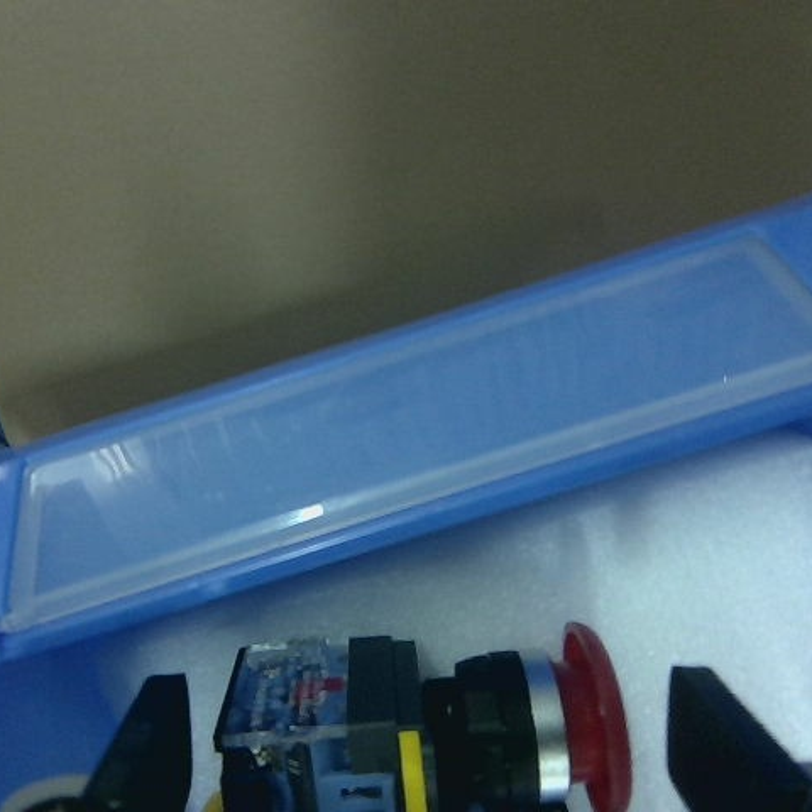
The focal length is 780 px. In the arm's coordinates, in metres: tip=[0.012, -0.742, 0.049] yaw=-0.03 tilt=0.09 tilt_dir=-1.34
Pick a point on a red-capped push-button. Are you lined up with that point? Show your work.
Red-capped push-button: at (493, 745)
Going straight down, the gripper lands at: (422, 689)
Error right in the picture ≈ 0.012 m
Error up in the picture ≈ -0.004 m
Picture right, in the arm's axes = (cos(yaw), sin(yaw)) = (cos(-0.03), sin(-0.03)) = (1.000, -0.030)
Picture up, in the arm's axes = (-sin(yaw), cos(yaw)) = (0.030, 1.000)
Move = error right * picture right + error up * picture up = 0.012 * (1.000, -0.030) + (-0.004) * (0.030, 1.000) = (0.012, -0.004) m
Goal = tip + move = (0.012, -0.742) + (0.012, -0.004) = (0.024, -0.746) m
Length of the move = sqrt(0.012^2 + (-0.004)^2) = 0.013 m
Lined up (within 0.02 m)? 0.013 < 0.02, so yes
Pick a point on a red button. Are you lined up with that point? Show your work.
Red button: at (584, 738)
Going straight down, the gripper lands at: (422, 689)
Error right in the picture ≈ 0.029 m
Error up in the picture ≈ -0.002 m
Picture right, in the arm's axes = (cos(yaw), sin(yaw)) = (cos(-0.03), sin(-0.03)) = (1.000, -0.030)
Picture up, in the arm's axes = (-sin(yaw), cos(yaw)) = (0.030, 1.000)
Move = error right * picture right + error up * picture up = 0.029 * (1.000, -0.030) + (-0.002) * (0.030, 1.000) = (0.029, -0.003) m
Goal = tip + move = (0.012, -0.742) + (0.029, -0.003) = (0.041, -0.745) m
Length of the move = sqrt(0.029^2 + (-0.003)^2) = 0.029 m
Lined up (within 0.02 m)? 0.029 >= 0.02, so no
